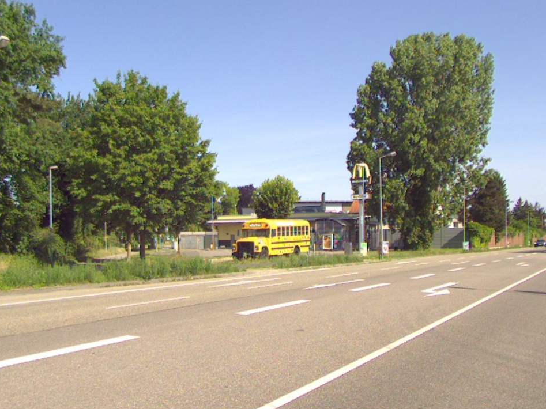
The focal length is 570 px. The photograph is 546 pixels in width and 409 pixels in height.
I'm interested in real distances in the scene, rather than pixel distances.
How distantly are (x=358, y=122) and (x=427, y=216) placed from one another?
14285 millimetres

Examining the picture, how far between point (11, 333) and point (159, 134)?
19.9 metres

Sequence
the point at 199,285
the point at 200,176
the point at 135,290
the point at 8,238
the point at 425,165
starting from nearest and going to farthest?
1. the point at 135,290
2. the point at 199,285
3. the point at 200,176
4. the point at 8,238
5. the point at 425,165

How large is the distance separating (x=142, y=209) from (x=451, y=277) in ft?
45.9

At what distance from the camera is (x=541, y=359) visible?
7.39 meters

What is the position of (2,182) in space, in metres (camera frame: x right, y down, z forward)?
(-18.27, -1.46, 36.35)

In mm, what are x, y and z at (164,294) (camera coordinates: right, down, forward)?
(-2706, 2153, 13789)

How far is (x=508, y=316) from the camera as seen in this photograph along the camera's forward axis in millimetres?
10843

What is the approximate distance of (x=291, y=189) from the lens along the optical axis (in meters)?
46.6

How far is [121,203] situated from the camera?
2575 cm

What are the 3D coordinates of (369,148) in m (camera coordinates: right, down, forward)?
(11.36, -6.36, 71.31)

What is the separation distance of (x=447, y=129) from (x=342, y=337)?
6368 centimetres

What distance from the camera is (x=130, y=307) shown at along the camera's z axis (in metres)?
10.9

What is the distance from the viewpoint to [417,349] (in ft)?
24.9

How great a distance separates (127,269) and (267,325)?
1286 centimetres

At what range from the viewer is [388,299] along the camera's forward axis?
42.0ft

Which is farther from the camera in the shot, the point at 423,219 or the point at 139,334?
the point at 423,219

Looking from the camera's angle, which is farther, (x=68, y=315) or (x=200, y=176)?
(x=200, y=176)

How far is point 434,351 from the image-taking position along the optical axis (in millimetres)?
7537

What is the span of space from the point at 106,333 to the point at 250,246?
31024mm

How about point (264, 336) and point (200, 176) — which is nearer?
point (264, 336)

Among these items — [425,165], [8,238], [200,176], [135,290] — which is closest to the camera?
[135,290]

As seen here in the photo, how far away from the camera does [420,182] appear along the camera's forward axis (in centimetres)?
7370
